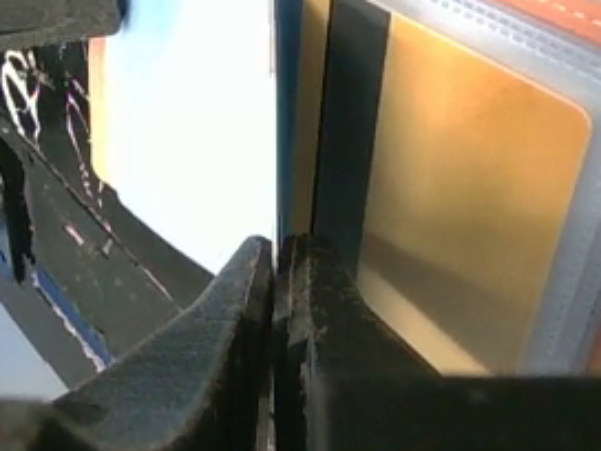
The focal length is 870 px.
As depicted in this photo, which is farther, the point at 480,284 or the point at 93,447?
the point at 480,284

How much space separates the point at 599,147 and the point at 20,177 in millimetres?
268

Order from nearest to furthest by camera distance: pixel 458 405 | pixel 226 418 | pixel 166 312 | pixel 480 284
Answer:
pixel 458 405
pixel 226 418
pixel 480 284
pixel 166 312

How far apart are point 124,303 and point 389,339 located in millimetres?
214

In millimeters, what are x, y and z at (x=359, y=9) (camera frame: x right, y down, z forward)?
(9, -34, 136)

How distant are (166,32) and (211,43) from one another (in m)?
0.017

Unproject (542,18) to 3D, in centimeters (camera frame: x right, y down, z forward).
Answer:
(3.3, -2.8, 11.6)

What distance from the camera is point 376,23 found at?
134 mm

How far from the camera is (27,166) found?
32.8cm

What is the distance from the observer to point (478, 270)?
13.7 centimetres

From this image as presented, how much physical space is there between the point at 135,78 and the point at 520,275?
0.359 ft

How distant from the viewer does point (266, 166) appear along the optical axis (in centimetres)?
17.4

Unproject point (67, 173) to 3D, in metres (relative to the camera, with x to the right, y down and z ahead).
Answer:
(-0.077, -0.018, 0.291)

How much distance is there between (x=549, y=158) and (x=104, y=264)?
0.691ft

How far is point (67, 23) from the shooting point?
19.2cm

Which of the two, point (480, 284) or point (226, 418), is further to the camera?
point (480, 284)

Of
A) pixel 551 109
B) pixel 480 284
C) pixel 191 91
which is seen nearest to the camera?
pixel 551 109

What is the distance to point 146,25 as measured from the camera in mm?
190

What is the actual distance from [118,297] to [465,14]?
0.682 ft

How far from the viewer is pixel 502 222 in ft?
0.422

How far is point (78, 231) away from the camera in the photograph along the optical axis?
12.20 inches

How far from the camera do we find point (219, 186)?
190mm

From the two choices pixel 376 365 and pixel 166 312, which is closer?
pixel 376 365
